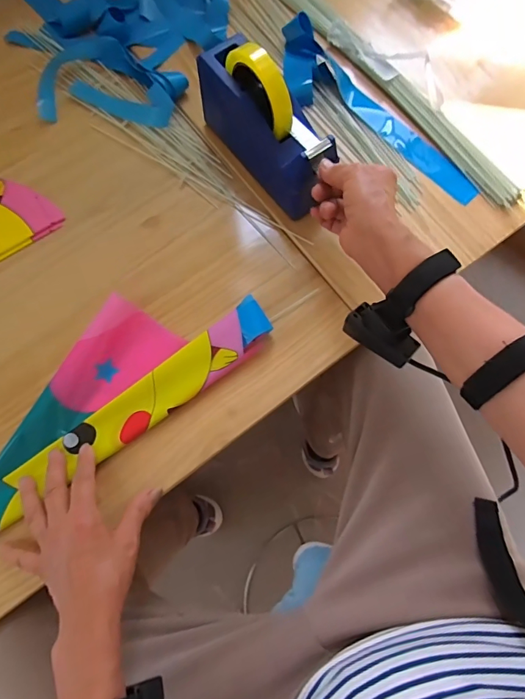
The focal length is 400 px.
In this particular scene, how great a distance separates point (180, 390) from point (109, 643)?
232 mm

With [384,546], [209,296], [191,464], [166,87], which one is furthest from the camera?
[166,87]

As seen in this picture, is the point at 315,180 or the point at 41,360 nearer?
the point at 315,180

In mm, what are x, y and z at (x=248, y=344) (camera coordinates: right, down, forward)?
(-17, -5, 467)

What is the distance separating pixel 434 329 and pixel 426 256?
0.064 m

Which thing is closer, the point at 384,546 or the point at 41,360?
the point at 384,546

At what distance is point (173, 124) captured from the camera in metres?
0.561

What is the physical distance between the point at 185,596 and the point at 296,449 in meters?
0.375

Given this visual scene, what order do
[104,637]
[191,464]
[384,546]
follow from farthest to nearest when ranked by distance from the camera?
[191,464] > [384,546] > [104,637]

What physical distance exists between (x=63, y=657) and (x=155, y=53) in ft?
2.436

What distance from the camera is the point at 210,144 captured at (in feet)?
1.809

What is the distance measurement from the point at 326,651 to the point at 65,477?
1.007ft

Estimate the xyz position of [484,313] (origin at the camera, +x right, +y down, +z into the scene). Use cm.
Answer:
(17.3, -2.8, 31.6)

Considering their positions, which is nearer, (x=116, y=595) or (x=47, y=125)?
(x=116, y=595)

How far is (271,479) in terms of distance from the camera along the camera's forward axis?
0.926m

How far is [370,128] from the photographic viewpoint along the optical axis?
552 millimetres

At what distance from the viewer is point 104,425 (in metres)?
0.449

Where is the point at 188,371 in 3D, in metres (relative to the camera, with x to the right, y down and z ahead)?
(-0.082, 0.025, 0.453)

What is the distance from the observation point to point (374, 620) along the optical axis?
1.250 ft

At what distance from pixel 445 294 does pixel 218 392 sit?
0.255 meters

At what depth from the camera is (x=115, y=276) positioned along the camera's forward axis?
1.683 ft

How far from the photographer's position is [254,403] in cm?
46.0

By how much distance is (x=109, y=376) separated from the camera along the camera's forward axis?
47.1cm
